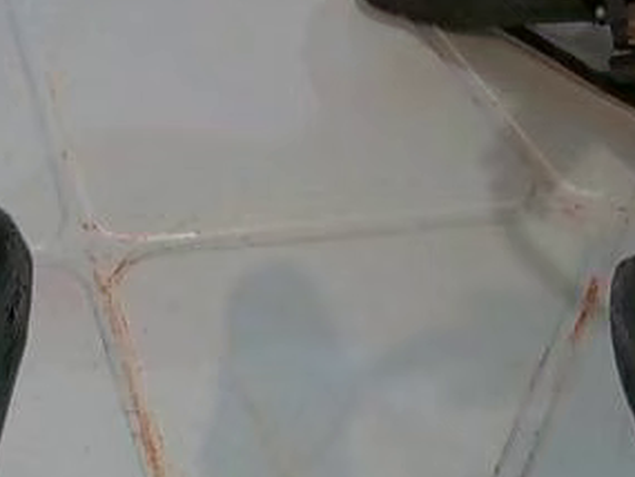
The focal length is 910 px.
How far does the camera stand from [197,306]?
181mm

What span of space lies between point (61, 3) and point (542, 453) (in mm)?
169

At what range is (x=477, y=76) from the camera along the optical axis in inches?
9.29

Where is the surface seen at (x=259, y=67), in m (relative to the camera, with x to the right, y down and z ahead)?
(-0.015, -0.044, 0.231)

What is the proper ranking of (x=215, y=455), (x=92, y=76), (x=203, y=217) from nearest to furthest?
(x=215, y=455), (x=203, y=217), (x=92, y=76)

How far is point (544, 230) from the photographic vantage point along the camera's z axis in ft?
0.67

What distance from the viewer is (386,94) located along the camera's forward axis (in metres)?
0.23

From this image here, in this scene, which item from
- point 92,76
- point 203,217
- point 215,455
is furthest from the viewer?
point 92,76

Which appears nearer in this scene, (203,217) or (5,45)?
(203,217)

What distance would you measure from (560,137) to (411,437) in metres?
0.09

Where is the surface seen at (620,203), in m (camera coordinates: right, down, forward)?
(0.069, -0.008, 0.211)

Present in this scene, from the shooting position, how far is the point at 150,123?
0.702 ft

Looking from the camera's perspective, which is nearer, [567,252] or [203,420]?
[203,420]

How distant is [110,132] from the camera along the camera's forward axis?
8.27 inches

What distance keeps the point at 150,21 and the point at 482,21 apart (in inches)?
3.49

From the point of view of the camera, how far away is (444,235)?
20.1 cm

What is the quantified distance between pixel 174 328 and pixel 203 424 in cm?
2.2

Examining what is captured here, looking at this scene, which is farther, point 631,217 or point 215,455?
point 631,217

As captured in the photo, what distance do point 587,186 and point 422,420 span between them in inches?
3.01

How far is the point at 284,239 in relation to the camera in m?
0.20

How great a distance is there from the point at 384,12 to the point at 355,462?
0.14m

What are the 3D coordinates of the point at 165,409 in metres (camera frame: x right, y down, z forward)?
(-0.028, 0.031, 0.165)

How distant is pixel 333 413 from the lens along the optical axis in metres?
0.17
